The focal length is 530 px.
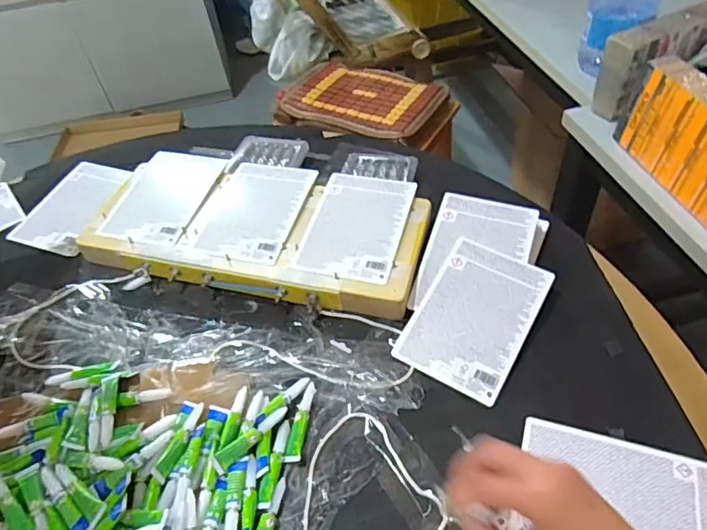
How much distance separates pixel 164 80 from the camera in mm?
2244

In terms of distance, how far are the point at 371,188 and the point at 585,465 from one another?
1.302 ft

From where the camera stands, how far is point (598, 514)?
1.031 feet

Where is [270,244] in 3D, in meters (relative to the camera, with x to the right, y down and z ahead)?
(-0.099, -0.025, 0.637)

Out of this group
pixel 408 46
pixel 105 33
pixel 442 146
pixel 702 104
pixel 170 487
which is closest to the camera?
pixel 170 487

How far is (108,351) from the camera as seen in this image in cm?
60.4

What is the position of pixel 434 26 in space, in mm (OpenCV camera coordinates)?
(354, -1049, 2334)

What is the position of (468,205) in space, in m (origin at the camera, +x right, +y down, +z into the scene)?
(0.141, -0.073, 0.656)

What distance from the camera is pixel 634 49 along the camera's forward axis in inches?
28.90

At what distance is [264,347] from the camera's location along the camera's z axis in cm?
59.1

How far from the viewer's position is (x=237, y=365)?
1.887 feet

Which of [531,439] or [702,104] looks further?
[702,104]

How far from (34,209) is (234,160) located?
30.0 centimetres

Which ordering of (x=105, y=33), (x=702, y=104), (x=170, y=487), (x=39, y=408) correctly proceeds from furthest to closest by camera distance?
1. (x=105, y=33)
2. (x=702, y=104)
3. (x=39, y=408)
4. (x=170, y=487)

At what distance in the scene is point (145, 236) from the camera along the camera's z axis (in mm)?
663

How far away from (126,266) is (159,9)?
1.793 m

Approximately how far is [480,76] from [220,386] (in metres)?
2.203

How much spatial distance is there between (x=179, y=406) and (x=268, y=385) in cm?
9.0

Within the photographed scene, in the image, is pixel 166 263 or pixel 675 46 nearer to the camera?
pixel 166 263

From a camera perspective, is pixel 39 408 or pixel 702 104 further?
pixel 702 104

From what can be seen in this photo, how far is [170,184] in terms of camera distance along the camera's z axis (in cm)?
72.5

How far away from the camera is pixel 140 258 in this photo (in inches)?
25.54

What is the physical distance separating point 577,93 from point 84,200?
0.805m
